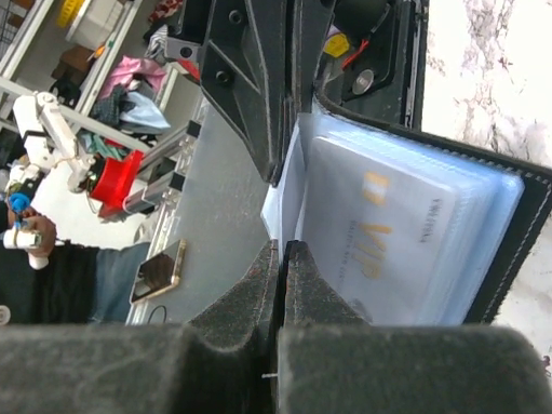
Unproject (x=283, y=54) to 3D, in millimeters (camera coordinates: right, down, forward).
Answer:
(3, -62, 170)

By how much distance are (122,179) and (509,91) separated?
2.947 feet

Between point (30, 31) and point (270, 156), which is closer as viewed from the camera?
point (270, 156)

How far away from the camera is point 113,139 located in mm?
1992

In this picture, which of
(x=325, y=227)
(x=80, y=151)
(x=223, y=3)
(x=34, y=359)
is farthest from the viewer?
(x=80, y=151)

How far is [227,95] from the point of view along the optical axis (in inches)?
8.20

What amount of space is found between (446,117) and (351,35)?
181mm

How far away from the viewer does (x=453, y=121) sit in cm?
33.4

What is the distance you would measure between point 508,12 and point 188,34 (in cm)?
27.0

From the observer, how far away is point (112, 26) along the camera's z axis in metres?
2.112

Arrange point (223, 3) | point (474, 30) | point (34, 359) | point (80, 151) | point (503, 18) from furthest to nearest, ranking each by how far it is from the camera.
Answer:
1. point (80, 151)
2. point (474, 30)
3. point (503, 18)
4. point (223, 3)
5. point (34, 359)

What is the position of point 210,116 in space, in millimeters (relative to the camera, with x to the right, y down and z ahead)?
(-127, -177, 833)

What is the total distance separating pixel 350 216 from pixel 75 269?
1.063 meters

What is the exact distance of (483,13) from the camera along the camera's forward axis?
350 mm

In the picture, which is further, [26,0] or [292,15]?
[26,0]

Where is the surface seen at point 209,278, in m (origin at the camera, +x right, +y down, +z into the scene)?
(-0.089, 0.096, 0.582)

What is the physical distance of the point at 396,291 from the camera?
14.1 cm

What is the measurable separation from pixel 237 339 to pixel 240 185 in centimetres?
54.7

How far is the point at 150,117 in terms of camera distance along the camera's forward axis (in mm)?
2053

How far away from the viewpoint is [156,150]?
3.142ft

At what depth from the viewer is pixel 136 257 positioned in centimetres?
103.7

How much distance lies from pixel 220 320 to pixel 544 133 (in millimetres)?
273

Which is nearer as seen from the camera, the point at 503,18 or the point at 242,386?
the point at 242,386
